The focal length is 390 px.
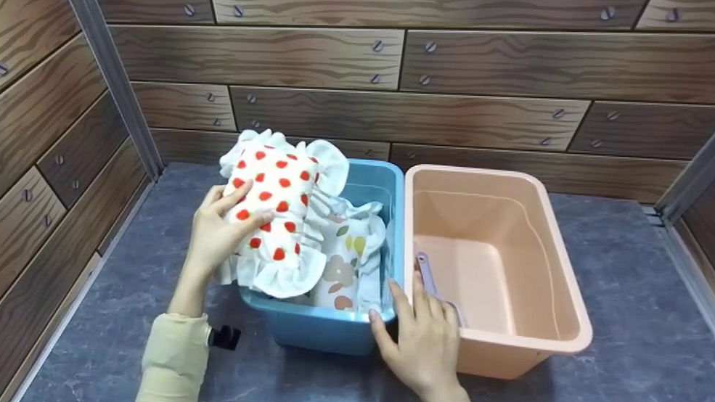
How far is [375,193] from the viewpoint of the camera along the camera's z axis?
78.9 cm

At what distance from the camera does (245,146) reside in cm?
57.2

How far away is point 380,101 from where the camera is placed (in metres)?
0.819

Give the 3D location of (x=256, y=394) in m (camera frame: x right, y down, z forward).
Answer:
(-0.159, 0.305, 0.611)

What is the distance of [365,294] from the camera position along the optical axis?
0.702 m

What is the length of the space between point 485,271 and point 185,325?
0.564 m

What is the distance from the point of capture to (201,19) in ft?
2.312

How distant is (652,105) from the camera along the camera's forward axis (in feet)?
2.626

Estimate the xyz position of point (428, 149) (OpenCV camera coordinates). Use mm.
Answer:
(152, -113, 897)

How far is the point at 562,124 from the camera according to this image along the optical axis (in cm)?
83.1

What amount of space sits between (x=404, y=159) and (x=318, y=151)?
34.0 centimetres

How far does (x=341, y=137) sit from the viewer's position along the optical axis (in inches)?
34.95

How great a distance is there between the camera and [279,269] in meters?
0.503

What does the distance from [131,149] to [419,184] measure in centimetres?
68.0

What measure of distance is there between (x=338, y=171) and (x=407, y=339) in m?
0.260

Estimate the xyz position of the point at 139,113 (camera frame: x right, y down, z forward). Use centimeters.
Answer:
(-51.0, -20.6, 85.8)

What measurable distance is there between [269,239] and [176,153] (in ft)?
1.941
